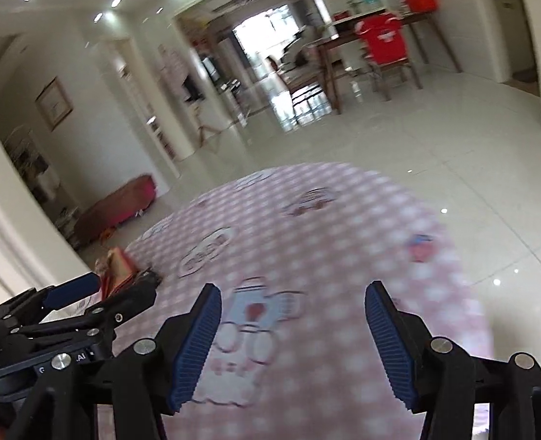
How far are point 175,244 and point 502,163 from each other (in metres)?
1.49

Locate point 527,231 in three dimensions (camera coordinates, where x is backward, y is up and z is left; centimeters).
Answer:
(-81.3, -5.1, -94.8)

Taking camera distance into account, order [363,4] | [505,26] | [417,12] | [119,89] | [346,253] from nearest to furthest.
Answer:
[346,253]
[505,26]
[417,12]
[119,89]
[363,4]

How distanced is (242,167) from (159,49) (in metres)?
2.55

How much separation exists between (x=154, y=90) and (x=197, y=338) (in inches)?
163.29

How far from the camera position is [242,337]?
0.769ft

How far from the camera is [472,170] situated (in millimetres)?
1218

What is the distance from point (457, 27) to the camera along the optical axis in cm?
192.1

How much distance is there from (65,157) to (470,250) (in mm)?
3728

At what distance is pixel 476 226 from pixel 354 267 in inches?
40.97

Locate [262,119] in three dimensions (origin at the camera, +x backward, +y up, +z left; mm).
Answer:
(-3762, 1303, 116)

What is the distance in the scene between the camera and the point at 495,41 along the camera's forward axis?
158.1cm

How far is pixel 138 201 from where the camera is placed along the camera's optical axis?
2895 mm

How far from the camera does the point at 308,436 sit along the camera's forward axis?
148 millimetres

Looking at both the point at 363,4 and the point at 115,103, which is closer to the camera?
the point at 115,103

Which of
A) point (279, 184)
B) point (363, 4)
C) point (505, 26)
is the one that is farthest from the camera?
point (363, 4)

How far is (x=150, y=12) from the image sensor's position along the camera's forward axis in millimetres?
3350

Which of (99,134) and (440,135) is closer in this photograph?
(440,135)

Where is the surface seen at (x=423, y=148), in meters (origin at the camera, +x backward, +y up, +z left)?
(-1.565, 0.418, -0.892)

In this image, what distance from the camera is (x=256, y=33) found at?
13.888 ft

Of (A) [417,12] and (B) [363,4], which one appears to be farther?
(B) [363,4]

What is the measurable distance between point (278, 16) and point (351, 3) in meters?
1.32

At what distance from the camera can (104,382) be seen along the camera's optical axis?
0.07 meters
